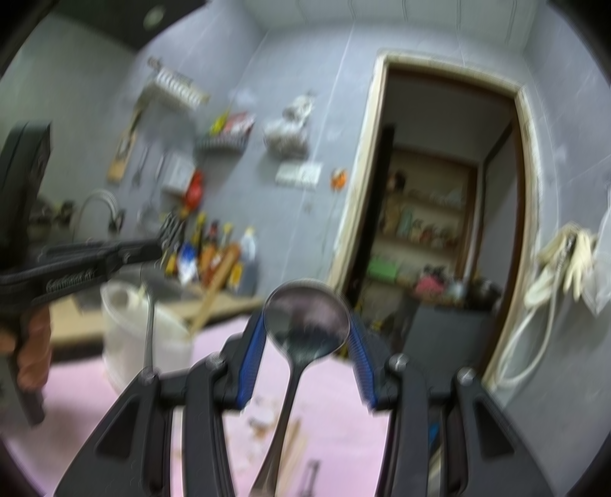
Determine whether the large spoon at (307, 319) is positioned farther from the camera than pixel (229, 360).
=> yes
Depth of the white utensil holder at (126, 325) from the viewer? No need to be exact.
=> ~19 centimetres
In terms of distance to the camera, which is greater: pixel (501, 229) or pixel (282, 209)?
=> pixel (501, 229)
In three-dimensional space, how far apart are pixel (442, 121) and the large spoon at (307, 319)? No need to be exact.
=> ~216 centimetres
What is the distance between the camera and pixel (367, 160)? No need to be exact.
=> ~80 centimetres
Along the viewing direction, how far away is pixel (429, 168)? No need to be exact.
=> ~187 centimetres
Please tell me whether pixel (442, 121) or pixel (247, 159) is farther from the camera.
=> pixel (442, 121)
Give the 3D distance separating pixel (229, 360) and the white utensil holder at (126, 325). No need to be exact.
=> ~20 centimetres
